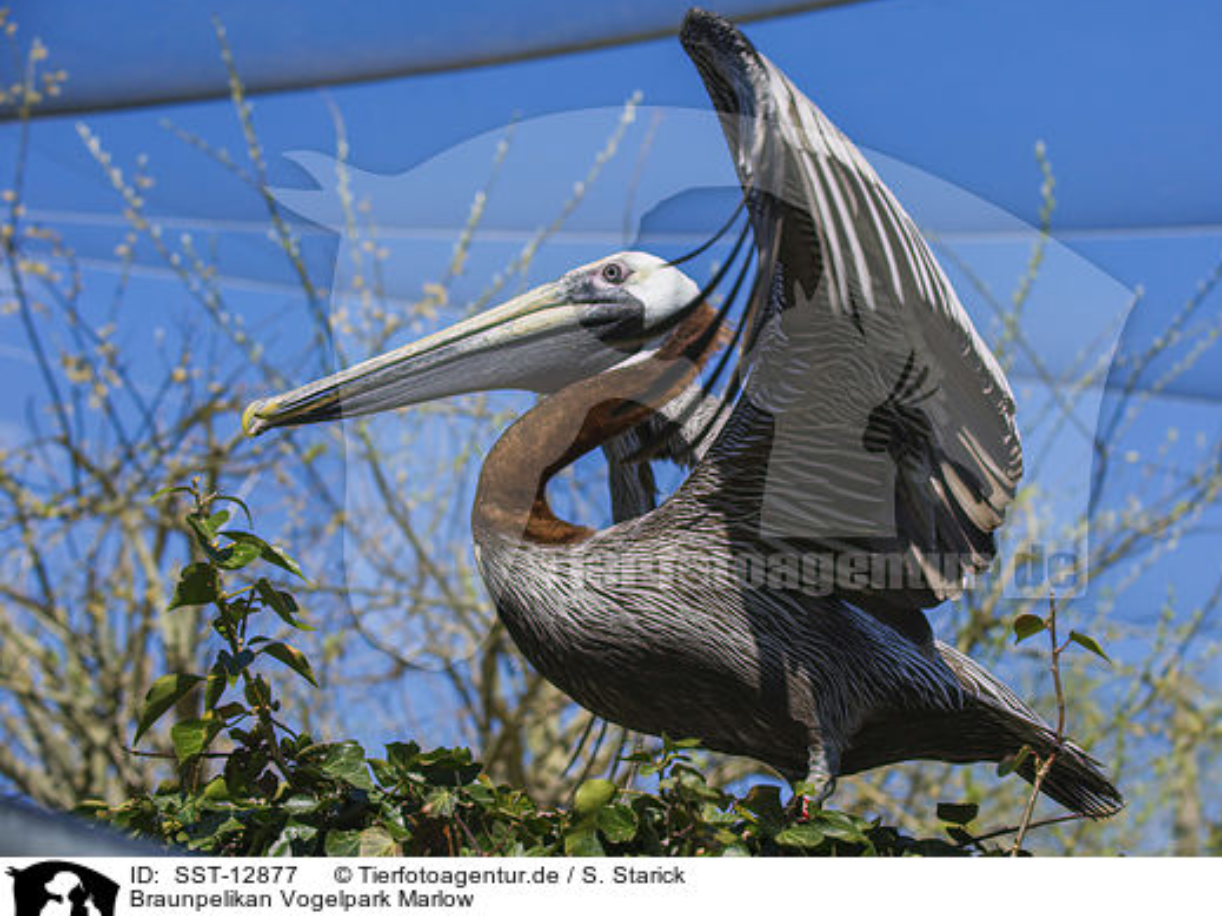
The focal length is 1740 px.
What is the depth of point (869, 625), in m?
1.666
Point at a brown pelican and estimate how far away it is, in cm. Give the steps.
Pixel: (768, 476)
Edge pixels: (683, 24), (1093, 815)
Size in pixels = sqrt((1093 - 683)^2 + (815 - 24)^2) = 891 px
Physical size ≈ 84.0 cm
Distance = focal length * physical size / size in pixels = 1740 * 84.0 / 891 = 164.0 cm
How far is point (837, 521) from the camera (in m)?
1.635
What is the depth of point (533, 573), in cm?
166.6
